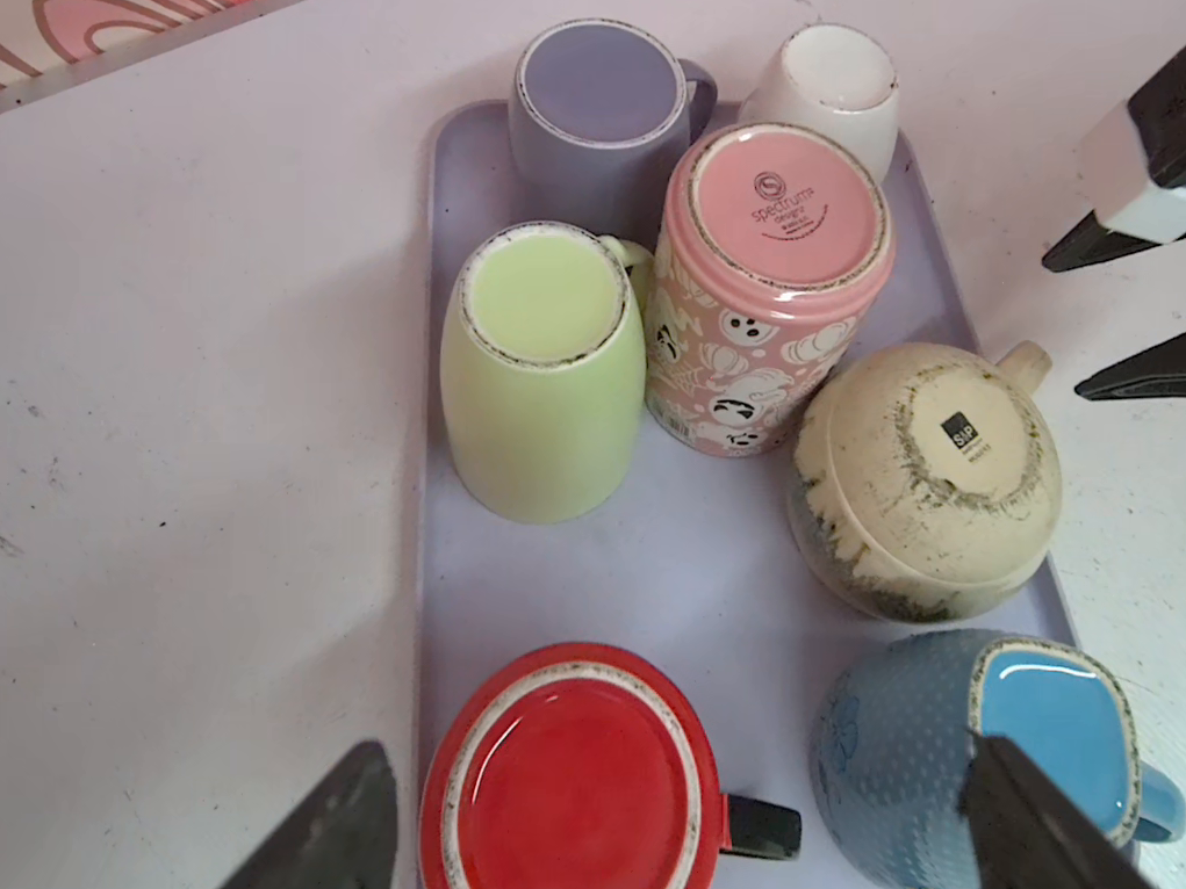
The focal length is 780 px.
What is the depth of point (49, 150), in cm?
38.8
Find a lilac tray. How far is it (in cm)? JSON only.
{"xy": [711, 602], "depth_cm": 32.6}
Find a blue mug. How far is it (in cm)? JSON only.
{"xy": [950, 685], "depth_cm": 23.3}
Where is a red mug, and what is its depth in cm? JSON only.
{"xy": [579, 815], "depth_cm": 21.2}
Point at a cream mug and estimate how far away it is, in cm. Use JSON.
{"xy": [927, 477], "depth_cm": 27.3}
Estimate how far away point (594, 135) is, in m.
0.324
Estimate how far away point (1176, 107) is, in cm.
20.9
